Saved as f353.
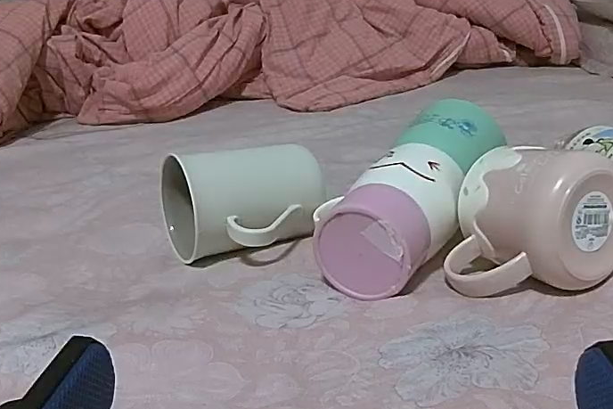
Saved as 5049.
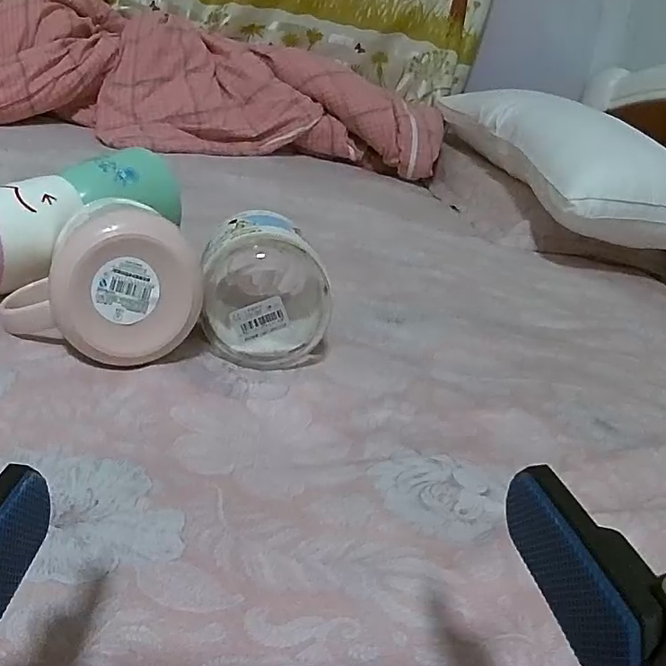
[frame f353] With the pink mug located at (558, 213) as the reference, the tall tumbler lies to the left in the picture.
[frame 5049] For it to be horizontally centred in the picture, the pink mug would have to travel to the right.
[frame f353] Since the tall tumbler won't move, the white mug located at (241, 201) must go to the right in the image to meet it.
